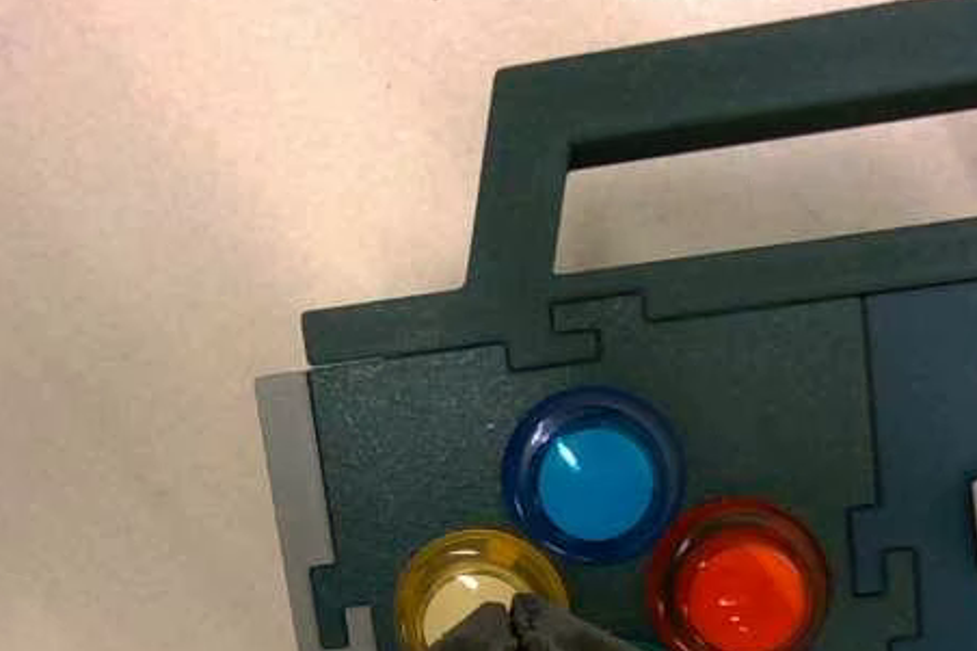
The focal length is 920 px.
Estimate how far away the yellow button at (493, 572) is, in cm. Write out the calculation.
Real span ≈ 3.0 cm
Endpoints: (395, 606), (547, 555)
Span in pixels = √((547 − 395)² + (606 − 555)²) = 160 px
Depth = focal length × real span / span in pixels = 920 × 3.0 / 160 = 17.2 cm
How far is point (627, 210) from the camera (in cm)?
24.4
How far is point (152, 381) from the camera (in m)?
0.26
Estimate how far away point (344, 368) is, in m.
0.17
